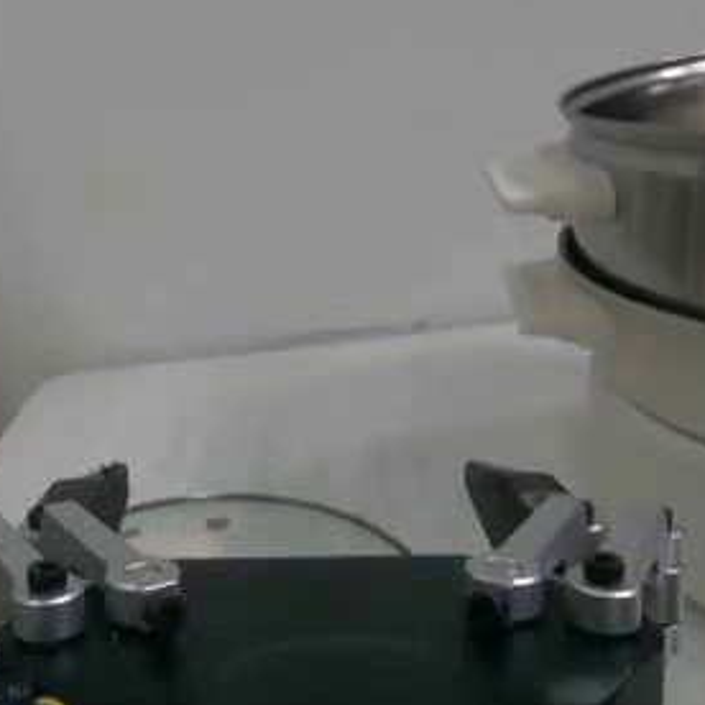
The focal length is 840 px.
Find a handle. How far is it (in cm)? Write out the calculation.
Position in the image: (550, 187)
Opposite edges: (489, 183), (611, 183)
Span in the image = 611 - 489 = 122 px
Real span ≈ 5.3 cm
Distance from the camera = focal length · real span / span in the image = 840 · 5.3 / 122 = 36.5 cm
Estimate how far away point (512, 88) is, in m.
0.661
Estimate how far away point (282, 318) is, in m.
0.742
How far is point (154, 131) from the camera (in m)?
0.700
